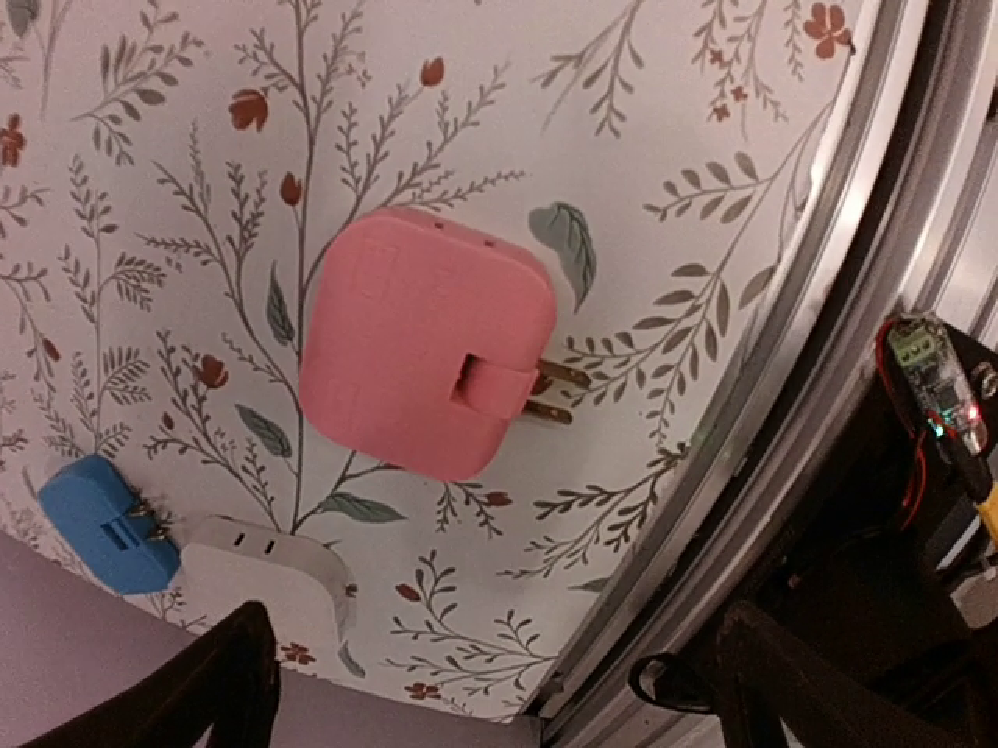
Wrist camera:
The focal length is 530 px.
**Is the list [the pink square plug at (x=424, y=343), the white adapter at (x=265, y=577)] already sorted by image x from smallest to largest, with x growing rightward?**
no

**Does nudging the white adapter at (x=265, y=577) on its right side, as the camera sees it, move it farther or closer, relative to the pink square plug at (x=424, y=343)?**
farther

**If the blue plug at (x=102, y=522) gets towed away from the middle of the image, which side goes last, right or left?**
right

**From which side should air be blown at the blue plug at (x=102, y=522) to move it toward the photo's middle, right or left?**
left

